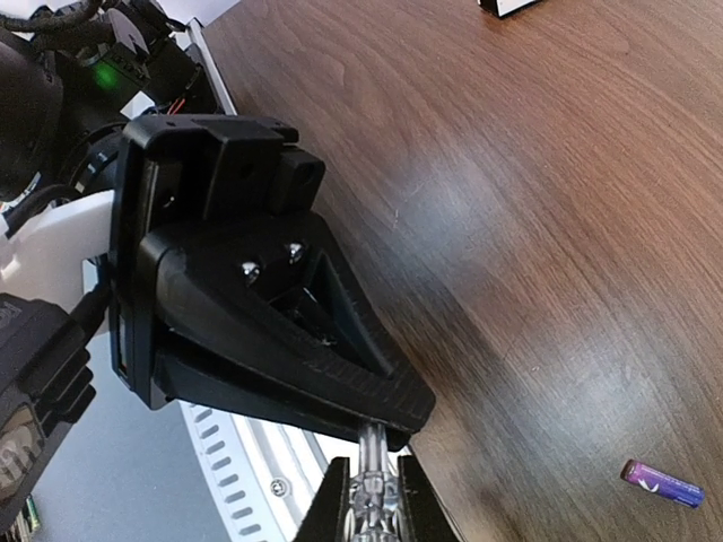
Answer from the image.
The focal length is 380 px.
Q1. From the camera, how far is the screwdriver at x=372, y=454? A rough figure will do.
A1. Roughly 90 millimeters.

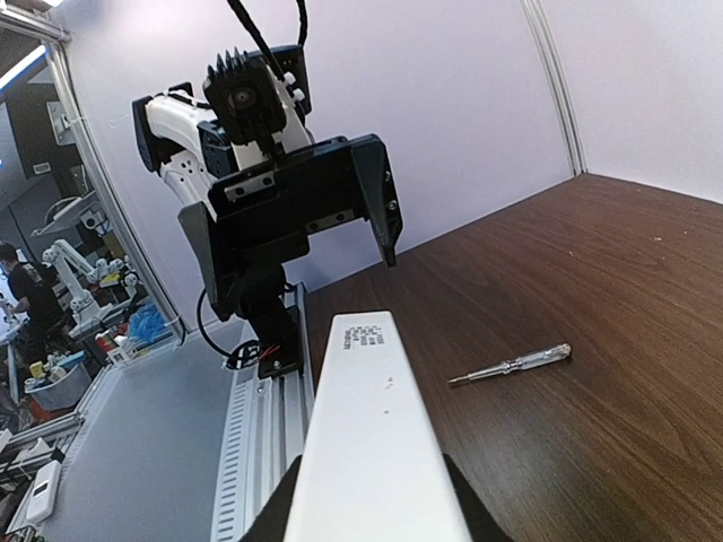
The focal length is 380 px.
Q2. From the camera, how far is the screwdriver at x=511, y=364? A rough figure will do.
A2. Roughly 366 millimeters.

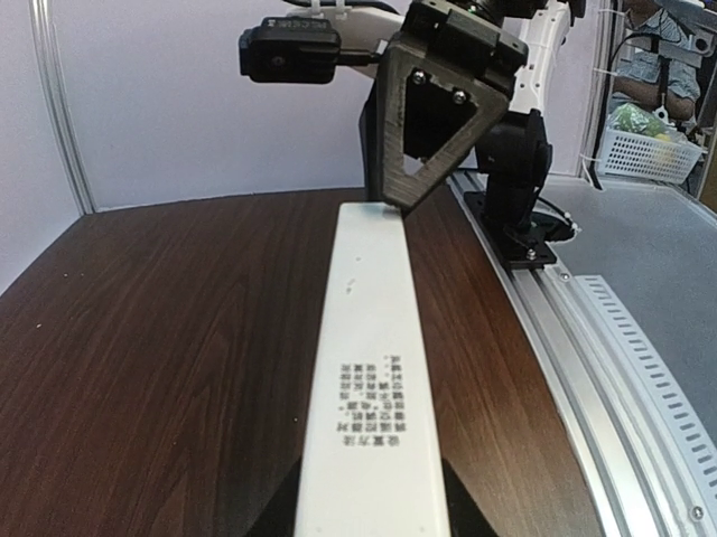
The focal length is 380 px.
Q3. From the camera, how far is the remote control at x=375, y=369? A rough figure will do.
A3. Roughly 93 millimeters.

